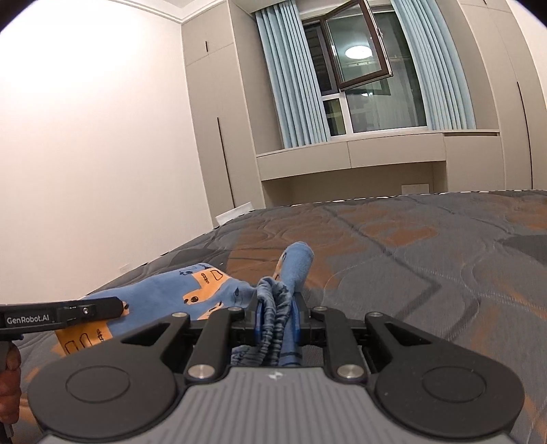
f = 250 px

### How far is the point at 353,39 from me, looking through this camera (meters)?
1.812

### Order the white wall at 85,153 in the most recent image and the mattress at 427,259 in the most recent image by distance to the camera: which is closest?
mattress

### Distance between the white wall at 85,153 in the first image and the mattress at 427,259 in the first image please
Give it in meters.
1.717

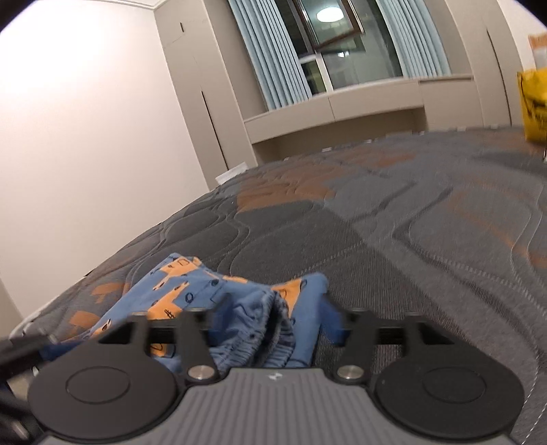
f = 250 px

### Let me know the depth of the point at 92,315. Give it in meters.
0.329

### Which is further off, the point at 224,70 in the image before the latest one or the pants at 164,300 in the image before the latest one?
point at 224,70 in the image before the latest one

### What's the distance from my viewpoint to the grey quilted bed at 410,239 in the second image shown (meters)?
0.281

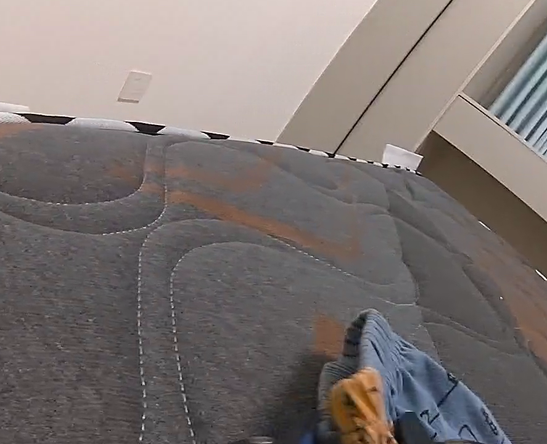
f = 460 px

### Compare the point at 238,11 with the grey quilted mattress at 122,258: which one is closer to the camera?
grey quilted mattress at 122,258

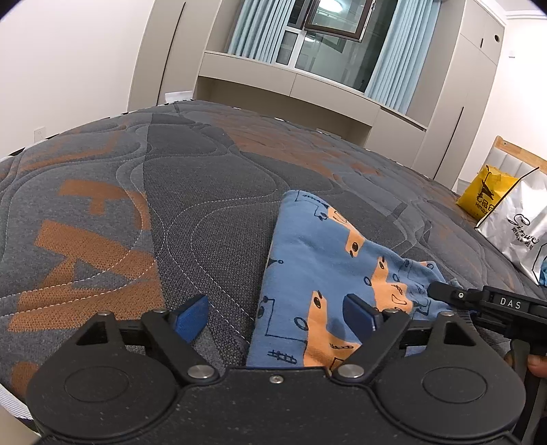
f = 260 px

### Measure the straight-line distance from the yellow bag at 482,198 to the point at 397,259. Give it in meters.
0.970

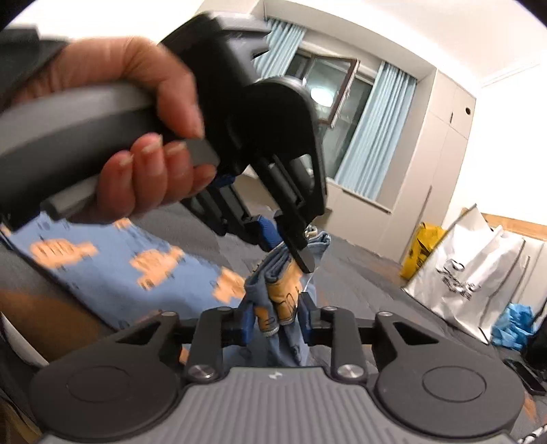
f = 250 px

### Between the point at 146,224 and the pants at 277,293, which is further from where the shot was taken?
point at 146,224

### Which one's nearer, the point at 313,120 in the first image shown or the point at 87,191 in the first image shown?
point at 87,191 in the first image shown

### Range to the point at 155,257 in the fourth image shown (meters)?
0.195

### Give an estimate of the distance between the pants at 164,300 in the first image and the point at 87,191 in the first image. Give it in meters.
1.443

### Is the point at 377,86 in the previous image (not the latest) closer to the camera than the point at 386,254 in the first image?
no

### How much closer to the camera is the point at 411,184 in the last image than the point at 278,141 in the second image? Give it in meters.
0.296

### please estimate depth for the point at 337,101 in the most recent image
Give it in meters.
2.112

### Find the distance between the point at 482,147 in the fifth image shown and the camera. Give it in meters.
1.583

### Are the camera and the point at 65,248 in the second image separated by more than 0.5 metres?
yes

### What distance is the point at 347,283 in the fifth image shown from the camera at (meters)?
0.552

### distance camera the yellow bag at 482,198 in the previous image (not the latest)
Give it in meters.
0.815

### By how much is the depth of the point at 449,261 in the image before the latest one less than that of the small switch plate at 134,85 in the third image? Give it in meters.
0.922

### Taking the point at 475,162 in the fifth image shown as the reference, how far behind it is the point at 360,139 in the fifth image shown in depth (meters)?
0.629

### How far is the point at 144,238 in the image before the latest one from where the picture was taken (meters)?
0.209

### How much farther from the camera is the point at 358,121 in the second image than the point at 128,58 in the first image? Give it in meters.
0.581

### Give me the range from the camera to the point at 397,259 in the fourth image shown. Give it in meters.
0.232

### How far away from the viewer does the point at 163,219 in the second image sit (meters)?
1.770

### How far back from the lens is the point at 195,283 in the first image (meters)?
0.257

